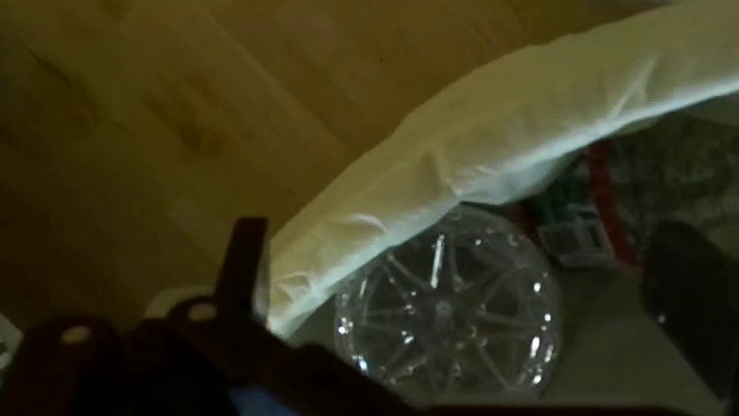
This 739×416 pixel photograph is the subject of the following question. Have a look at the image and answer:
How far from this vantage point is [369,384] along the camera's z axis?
92mm

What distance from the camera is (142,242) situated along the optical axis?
0.45 meters

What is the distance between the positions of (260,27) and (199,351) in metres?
0.30

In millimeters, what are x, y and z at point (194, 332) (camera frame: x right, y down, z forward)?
(-27, 19, 109)

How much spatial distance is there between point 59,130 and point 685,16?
38.1 cm

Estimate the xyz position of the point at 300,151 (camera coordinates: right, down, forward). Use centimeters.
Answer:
(-4.0, -3.3, 40.2)

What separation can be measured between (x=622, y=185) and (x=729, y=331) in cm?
16.8

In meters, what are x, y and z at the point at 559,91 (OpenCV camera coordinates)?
(0.042, -0.026, 0.160)

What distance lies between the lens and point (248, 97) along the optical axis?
1.300ft

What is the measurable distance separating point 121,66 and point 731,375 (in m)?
0.36

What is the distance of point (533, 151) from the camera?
6.39 inches

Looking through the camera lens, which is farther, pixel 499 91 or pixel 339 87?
pixel 339 87

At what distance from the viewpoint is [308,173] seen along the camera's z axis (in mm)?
405

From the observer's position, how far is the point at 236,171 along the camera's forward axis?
1.364ft

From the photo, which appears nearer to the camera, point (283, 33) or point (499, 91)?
point (499, 91)

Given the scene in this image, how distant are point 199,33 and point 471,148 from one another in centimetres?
26.7

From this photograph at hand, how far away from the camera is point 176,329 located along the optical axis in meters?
0.11

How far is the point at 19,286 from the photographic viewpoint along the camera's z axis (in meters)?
0.48

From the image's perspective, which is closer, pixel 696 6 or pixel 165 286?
pixel 696 6

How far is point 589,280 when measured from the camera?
332 mm

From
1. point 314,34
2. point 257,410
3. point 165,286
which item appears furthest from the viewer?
point 165,286

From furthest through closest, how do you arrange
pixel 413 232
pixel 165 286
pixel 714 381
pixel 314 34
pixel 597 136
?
pixel 165 286 → pixel 314 34 → pixel 413 232 → pixel 597 136 → pixel 714 381

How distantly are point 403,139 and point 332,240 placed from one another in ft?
0.10
